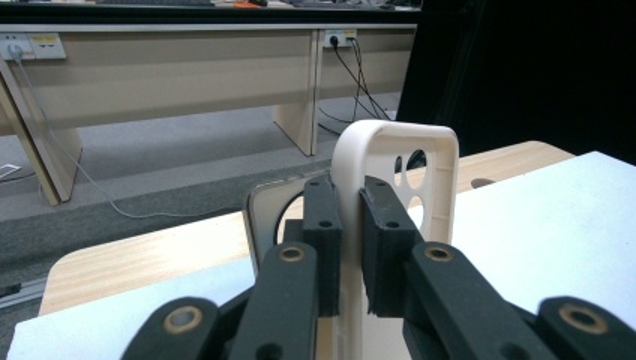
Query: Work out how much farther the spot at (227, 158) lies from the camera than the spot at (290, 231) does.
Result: 174 cm.
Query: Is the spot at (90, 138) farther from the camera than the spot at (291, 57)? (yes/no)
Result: Yes.
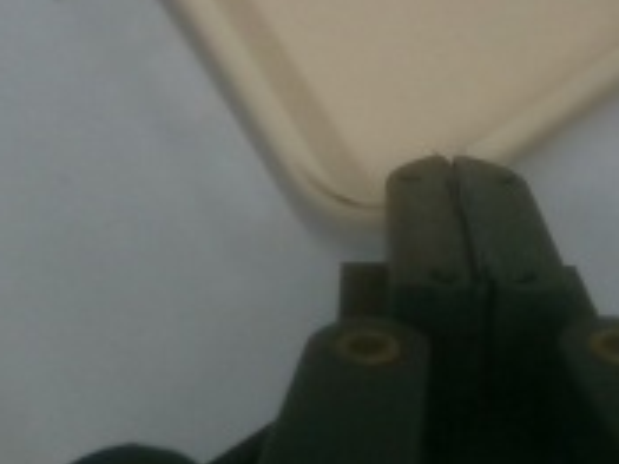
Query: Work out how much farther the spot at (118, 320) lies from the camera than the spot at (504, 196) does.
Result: 3 cm.
